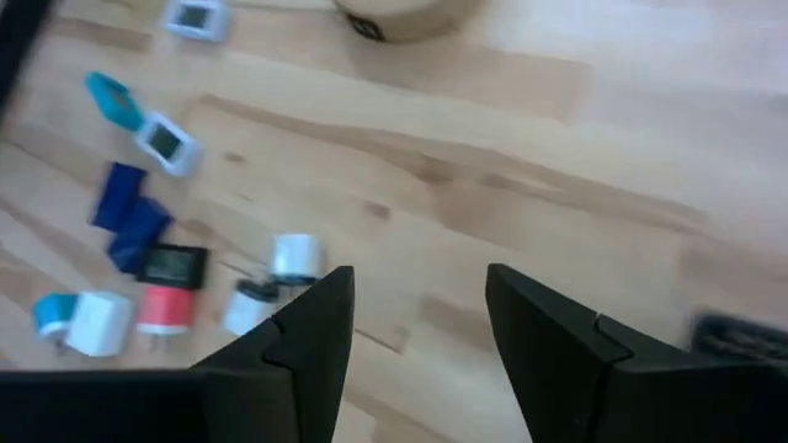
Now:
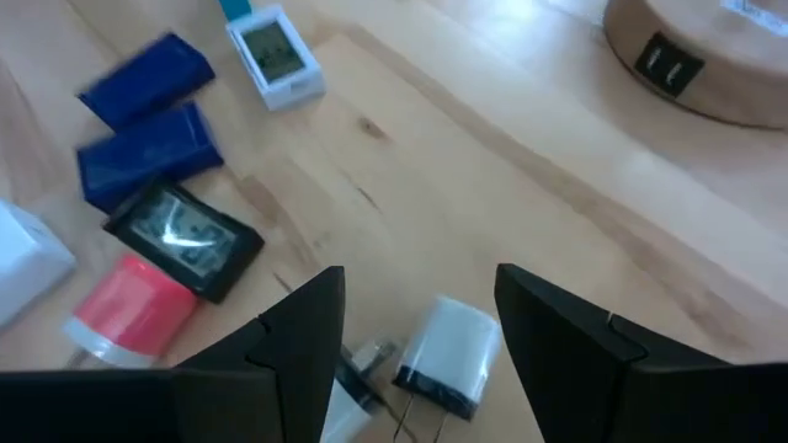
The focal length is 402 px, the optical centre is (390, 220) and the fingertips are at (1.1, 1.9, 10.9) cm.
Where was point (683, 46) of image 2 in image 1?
[359, 16]
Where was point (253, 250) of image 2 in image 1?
[203, 256]
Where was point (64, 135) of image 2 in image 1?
[97, 247]
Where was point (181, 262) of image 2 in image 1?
[174, 278]
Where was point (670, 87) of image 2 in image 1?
[377, 36]
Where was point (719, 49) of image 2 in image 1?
[375, 12]
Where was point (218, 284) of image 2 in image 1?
[194, 280]
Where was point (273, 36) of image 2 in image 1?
[164, 135]
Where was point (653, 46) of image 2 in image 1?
[352, 20]
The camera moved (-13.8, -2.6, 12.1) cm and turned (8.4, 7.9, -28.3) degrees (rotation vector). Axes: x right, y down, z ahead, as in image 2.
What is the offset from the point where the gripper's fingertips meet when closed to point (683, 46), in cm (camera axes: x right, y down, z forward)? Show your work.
In image 1: (359, 16)
Lens distortion: small
Without the rotation = (359, 16) rotated by (-8.4, -7.9, 28.3) degrees = (390, 79)
Disparity in x = 390 - 683 = -293 px
Pixels from centre = 390 - 390 = 0 px
Depth = (focal length * move right - pixels from centre * move ahead) / disparity = (402 * (-13.8) - 0 * 12.1) / (-293) = (-5547.6 - 0) / (-293) = -5547.6 / (-293) = 18.9 cm
Right of the camera: about 14.0 cm
Down from the camera: about -8.3 cm
From the fingertips = (right, down, depth) - fingertips = (14.0, -8.3, 18.9) - (1.1, 1.9, 10.9) = (12.9, -10.2, 8.0) cm
Between the fingers? no
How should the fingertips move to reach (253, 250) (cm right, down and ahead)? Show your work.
In image 1: (203, 256)
Lens distortion: small
Without the rotation = (203, 256) rotated by (-8.4, -7.9, 28.3) degrees = (122, 203)
Disparity in x = 122 - 253 = -131 px
Pixels from centre = 122 - 390 = -268 px
Depth = (focal length * move right - pixels from centre * move ahead) / disparity = (402 * (-13.8) - (-268) * 12.1) / (-131) = (-5547.6 - (-3242.8)) / (-131) = -2304.8 / (-131) = 17.6 cm
Right of the camera = (x - centre x) * depth / focal length = (253 - 390) * 17.6 / 402 = -6.0 cm
Down from the camera = (y - centre y) * depth / focal length = (250 - 220) * 17.6 / 402 = 1.3 cm
From the fingertips = (right, down, depth) - fingertips = (-6.0, 1.3, 17.6) - (1.1, 1.9, 10.9) = (-7.1, -0.6, 6.7) cm
Between the fingers? no
